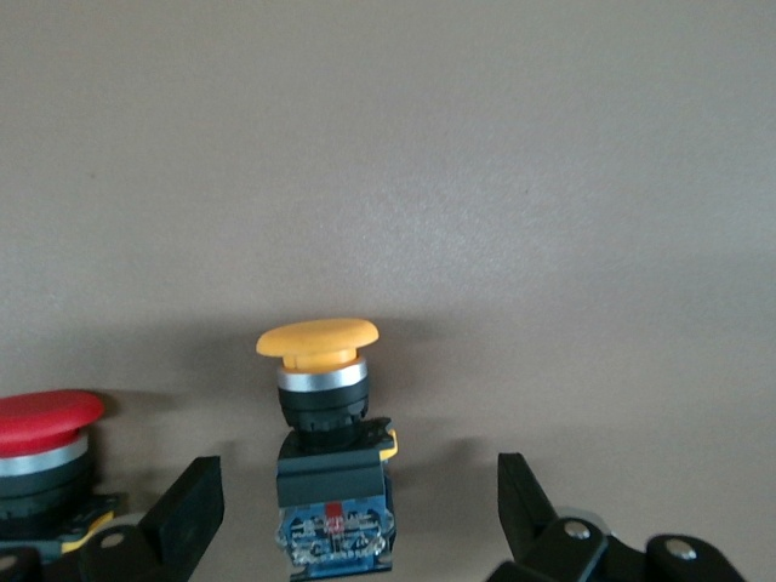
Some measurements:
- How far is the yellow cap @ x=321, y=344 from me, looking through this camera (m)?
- Looks like 0.151m.
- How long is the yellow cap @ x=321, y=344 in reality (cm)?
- It comes to about 3.5cm.
